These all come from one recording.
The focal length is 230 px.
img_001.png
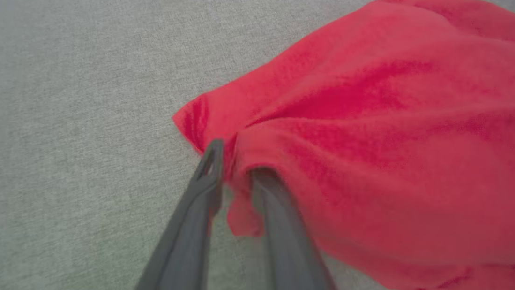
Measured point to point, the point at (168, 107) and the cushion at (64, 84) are 3.3 inches apart.
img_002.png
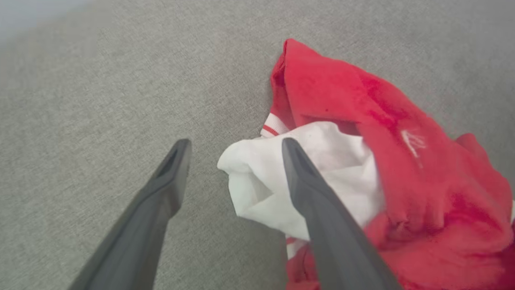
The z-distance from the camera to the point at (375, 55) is 9.0 inches.
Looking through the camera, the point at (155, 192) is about 2.9 inches away.
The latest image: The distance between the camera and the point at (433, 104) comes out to 8.7 inches.
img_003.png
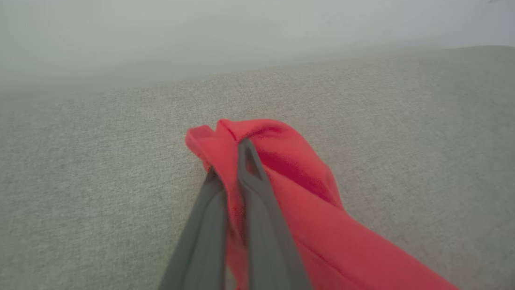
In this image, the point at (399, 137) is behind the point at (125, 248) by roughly 3.4 inches.
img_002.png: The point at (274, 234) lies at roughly 6.4 inches from the camera.
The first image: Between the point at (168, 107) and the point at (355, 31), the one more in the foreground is the point at (355, 31).
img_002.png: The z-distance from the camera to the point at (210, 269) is 5.9 inches.
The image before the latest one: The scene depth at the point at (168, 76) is 7.6 inches.
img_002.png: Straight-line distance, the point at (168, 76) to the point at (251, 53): 3.1 inches.
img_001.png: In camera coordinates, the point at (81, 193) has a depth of 5.1 inches.
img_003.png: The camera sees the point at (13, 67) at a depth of 11.2 inches.
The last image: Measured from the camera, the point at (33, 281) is 5.0 inches away.
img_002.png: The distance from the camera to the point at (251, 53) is 8.3 inches.
